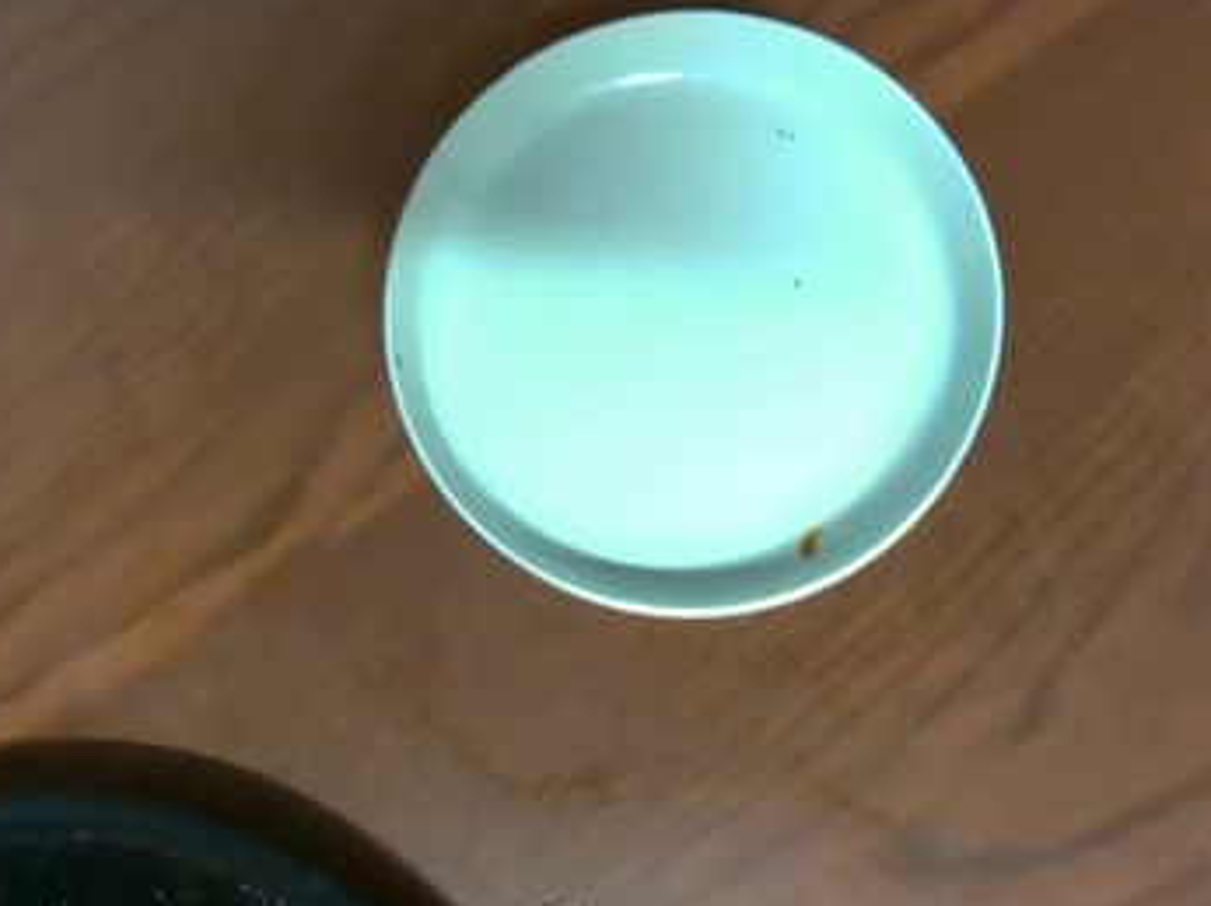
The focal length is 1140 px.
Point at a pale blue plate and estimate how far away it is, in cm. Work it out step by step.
Location: (698, 306)
Endpoints: (386, 314), (1002, 314)
Size in the image = 1002 − 386 = 616 px
Actual size ≈ 19.1 cm
Depth = focal length × actual size ÷ size in the image = 1140 × 19.1 ÷ 616 = 35.3 cm
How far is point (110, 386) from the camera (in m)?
0.398
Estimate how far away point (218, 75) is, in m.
0.400
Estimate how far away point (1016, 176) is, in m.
0.364
